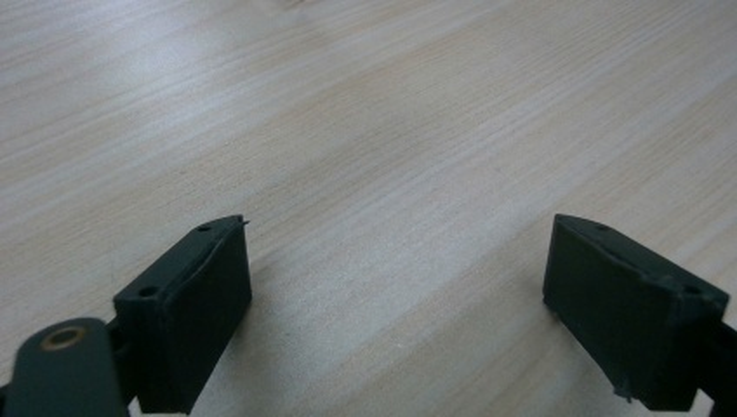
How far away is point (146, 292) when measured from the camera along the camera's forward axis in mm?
62

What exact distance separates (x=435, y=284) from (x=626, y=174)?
8.2cm

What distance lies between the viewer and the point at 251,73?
0.149 m

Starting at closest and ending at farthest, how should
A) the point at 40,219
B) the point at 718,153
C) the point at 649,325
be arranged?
the point at 649,325
the point at 40,219
the point at 718,153

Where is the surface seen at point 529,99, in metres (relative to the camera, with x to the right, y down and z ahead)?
(0.063, -0.043, 0.147)

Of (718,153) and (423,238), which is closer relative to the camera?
(423,238)

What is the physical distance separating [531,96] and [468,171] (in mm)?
47

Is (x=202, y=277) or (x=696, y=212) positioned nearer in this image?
(x=202, y=277)

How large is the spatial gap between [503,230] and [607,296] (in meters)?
0.050

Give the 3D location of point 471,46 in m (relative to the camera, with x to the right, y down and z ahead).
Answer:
(0.044, -0.070, 0.162)

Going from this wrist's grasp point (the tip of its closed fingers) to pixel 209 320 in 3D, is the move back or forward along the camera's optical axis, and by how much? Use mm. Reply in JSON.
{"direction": "back", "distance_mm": 40}

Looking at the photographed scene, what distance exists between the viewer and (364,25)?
16.6cm

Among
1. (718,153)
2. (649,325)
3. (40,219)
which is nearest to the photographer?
(649,325)

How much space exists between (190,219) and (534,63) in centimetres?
14.7

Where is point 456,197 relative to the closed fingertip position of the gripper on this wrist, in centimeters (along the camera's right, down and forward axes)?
(1.9, -1.1, 1.1)

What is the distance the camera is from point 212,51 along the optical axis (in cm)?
15.5

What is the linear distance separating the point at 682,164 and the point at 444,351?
113 mm

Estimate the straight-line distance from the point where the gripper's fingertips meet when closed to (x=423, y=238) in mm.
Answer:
9

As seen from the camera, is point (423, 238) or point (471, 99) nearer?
point (423, 238)

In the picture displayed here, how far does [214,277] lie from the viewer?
7.5 centimetres

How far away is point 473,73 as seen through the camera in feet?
0.504

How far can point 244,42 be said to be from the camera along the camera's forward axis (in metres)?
0.158

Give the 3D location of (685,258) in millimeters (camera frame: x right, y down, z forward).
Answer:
(99, 15, 117)

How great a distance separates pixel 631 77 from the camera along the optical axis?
156 millimetres

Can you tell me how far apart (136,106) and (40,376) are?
0.382 feet

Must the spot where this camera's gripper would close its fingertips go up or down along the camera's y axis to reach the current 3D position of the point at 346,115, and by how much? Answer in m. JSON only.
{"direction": "up", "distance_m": 0.042}

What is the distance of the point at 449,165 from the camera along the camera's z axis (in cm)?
13.1
